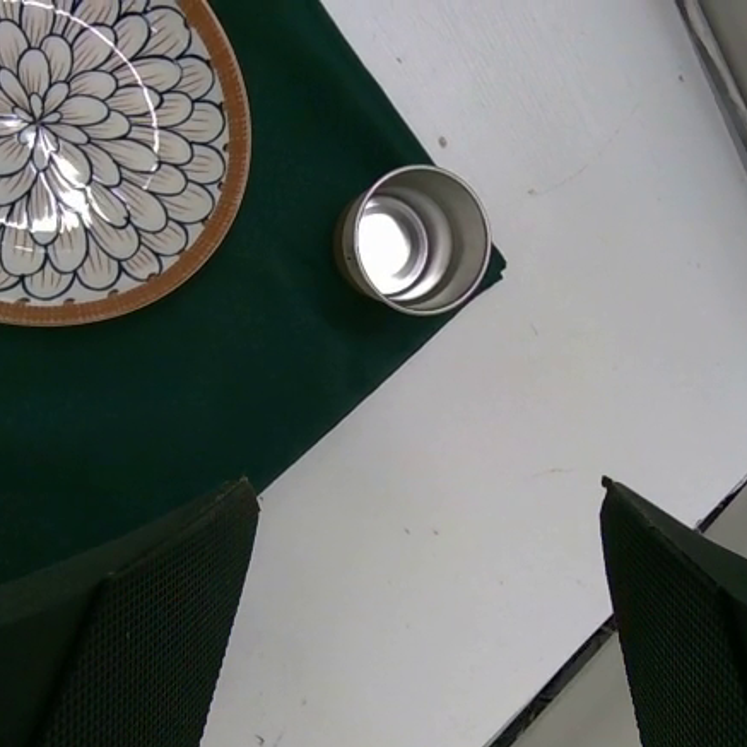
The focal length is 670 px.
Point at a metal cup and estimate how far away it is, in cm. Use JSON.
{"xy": [414, 238], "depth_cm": 43.9}
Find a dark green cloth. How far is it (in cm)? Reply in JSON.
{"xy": [57, 436], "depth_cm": 37.4}
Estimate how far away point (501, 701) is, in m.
0.543
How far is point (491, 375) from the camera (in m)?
0.488
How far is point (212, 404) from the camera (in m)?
0.407
